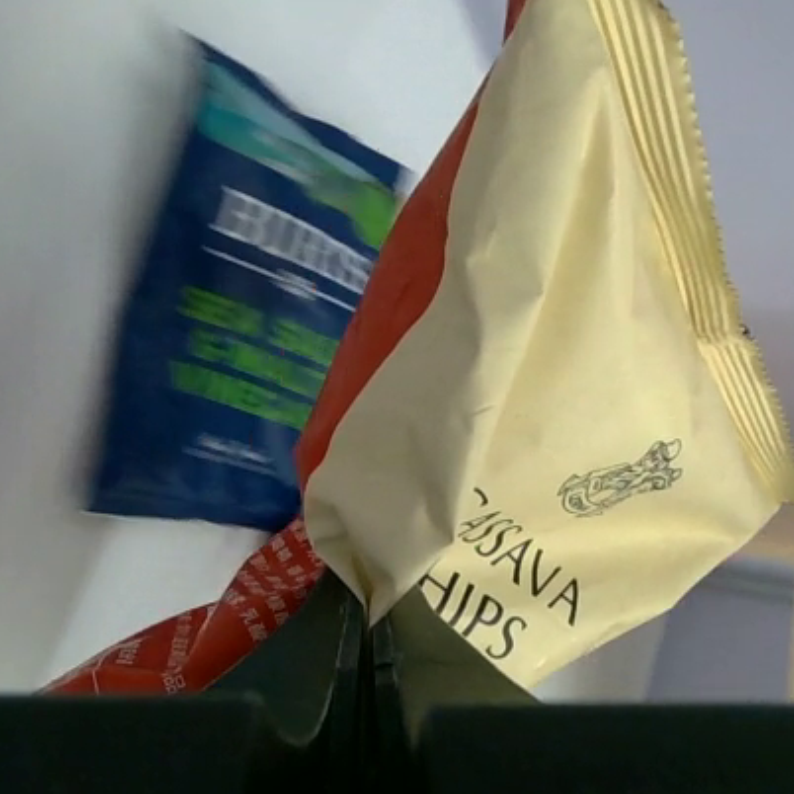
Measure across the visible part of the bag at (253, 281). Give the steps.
Actual size ≈ 17.7 cm
Edge pixels: (191, 516), (298, 115)
Size in the image = sqrt((298 - 191)^2 + (516 - 115)^2) = 415 px
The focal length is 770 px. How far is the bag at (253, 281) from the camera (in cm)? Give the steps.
Distance = focal length * actual size / size in the image = 770 * 17.7 / 415 = 32.8 cm
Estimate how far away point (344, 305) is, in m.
0.352
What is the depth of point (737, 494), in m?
0.170
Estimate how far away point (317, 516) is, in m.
0.104
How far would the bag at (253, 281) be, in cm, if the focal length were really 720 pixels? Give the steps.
Distance = focal length * actual size / size in the image = 720 * 17.7 / 415 = 30.7 cm
